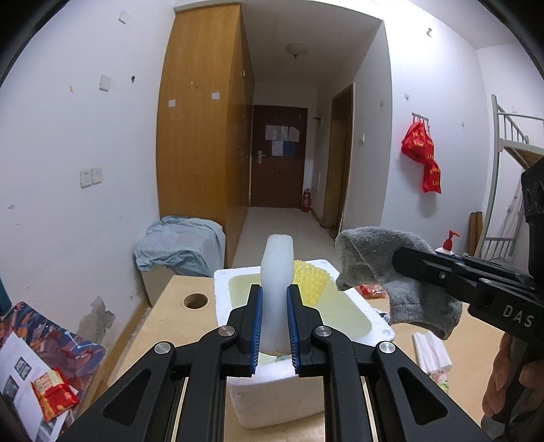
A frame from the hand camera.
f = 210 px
Q1. Is the point at (270, 306) at a shallower depth than the point at (419, 163)?
(A) No
(B) Yes
A1. (B)

Q2. Is the point at (169, 199) at a shallower depth than the point at (356, 192)?
(A) No
(B) Yes
A2. (B)

Q3. Is the point at (181, 129) at a shallower depth than the point at (288, 376)?
(A) No
(B) Yes
A3. (A)

Q4. how far away is the point at (274, 311) from the camera in this shot
(A) 7 centimeters
(B) 12 centimeters
A4. (B)

Q5. how far is the point at (356, 192) from the point at (181, 129) in real life
(A) 176 centimeters
(B) 89 centimeters
A5. (A)

Q6. Using depth, how far is the point at (419, 163) from the point at (169, 199)?
(A) 343 centimeters
(B) 210 centimeters
A6. (B)

Q7. The point at (288, 376) to the point at (274, 311), how far?
(A) 35 centimeters
(B) 7 centimeters
(C) 16 centimeters
A7. (B)

